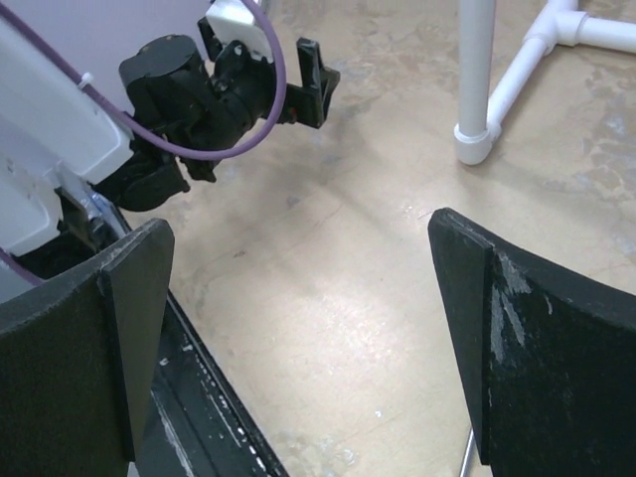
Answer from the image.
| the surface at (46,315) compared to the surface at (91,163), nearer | The surface at (46,315) |
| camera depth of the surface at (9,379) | 7.2 cm |
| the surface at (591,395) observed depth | 7.2 cm |
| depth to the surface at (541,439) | 8.9 cm |
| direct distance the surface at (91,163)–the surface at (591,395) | 40.9 cm |
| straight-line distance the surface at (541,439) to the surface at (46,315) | 10.3 cm |
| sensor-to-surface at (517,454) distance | 9.8 cm |
